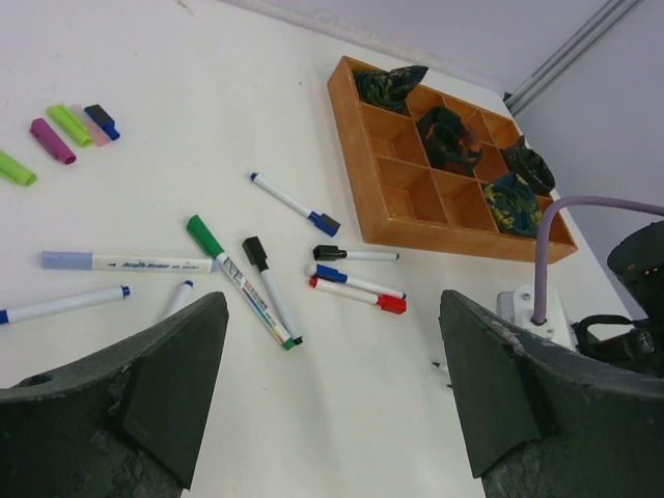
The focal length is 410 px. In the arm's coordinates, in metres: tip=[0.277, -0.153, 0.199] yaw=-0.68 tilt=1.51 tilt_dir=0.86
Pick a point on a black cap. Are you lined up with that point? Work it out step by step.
Black cap: at (252, 246)
Spot straight below the gripper: (210, 413)
Gap right in the image ≈ 0.010 m
Gap up in the image ≈ 0.140 m
Image right, in the arm's axes = (cos(yaw), sin(yaw)) = (cos(-0.68), sin(-0.68)) = (0.778, -0.629)
Image up, in the arm's axes = (-sin(yaw), cos(yaw)) = (0.629, 0.778)
Move = gap right × image right + gap up × image up = 0.010 × (0.778, -0.629) + 0.140 × (0.629, 0.778) = (0.096, 0.103) m
New position = tip + move = (0.277, -0.153) + (0.096, 0.103) = (0.373, -0.050) m
Length of the move = √(0.096² + 0.103²) = 0.141 m
Lined up (within 0.02 m)? 0.141 ≥ 0.02, so no
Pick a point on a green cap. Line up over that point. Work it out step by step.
Green cap: at (60, 114)
Spot straight below the gripper: (210, 413)
Gap right in the image ≈ -0.168 m
Gap up in the image ≈ 0.217 m
Image right, in the arm's axes = (cos(yaw), sin(yaw)) = (cos(-0.68), sin(-0.68)) = (0.778, -0.629)
Image up, in the arm's axes = (-sin(yaw), cos(yaw)) = (0.629, 0.778)
Move = gap right × image right + gap up × image up = -0.168 × (0.778, -0.629) + 0.217 × (0.629, 0.778) = (0.006, 0.274) m
New position = tip + move = (0.277, -0.153) + (0.006, 0.274) = (0.283, 0.121) m
Length of the move = √(0.006² + 0.274²) = 0.274 m
Lined up before moving (within 0.02 m)? 0.274 ≥ 0.02, so no
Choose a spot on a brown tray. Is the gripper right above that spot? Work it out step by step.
Brown tray: at (411, 204)
Spot straight below the gripper: (210, 413)
Gap right in the image ≈ 0.202 m
Gap up in the image ≈ 0.270 m
Image right, in the arm's axes = (cos(yaw), sin(yaw)) = (cos(-0.68), sin(-0.68)) = (0.778, -0.629)
Image up, in the arm's axes = (-sin(yaw), cos(yaw)) = (0.629, 0.778)
Move = gap right × image right + gap up × image up = 0.202 × (0.778, -0.629) + 0.270 × (0.629, 0.778) = (0.327, 0.083) m
New position = tip + move = (0.277, -0.153) + (0.327, 0.083) = (0.604, -0.070) m
Length of the move = √(0.327² + 0.083²) = 0.337 m
Lined up (within 0.02 m)? 0.337 ≥ 0.02, so no
